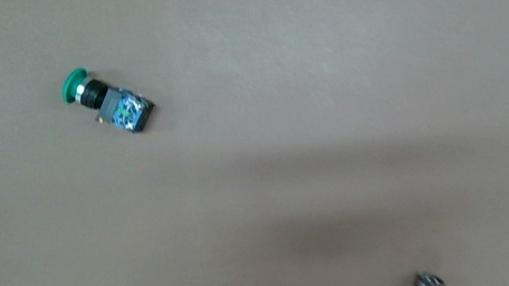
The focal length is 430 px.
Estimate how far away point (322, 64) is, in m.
0.45
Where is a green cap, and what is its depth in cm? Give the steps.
Position in the image: (77, 76)
Edges: (65, 100), (81, 68)
Apparent size = sqrt((81 - 65)^2 + (100 - 68)^2) = 36 px
Physical size ≈ 3.5 cm
Depth = focal length * physical size / apparent size = 430 * 3.5 / 36 = 41.8 cm
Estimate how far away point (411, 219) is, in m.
0.48
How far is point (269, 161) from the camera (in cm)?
46.7
